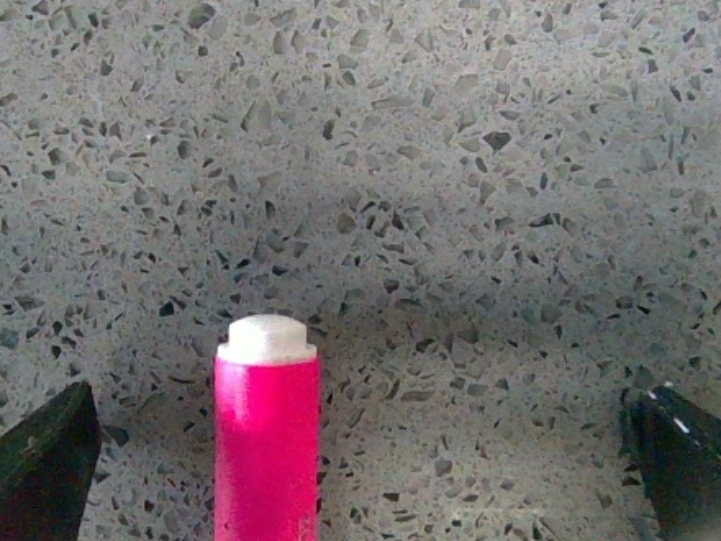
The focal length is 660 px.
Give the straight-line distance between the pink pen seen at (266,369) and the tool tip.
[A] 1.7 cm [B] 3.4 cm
A
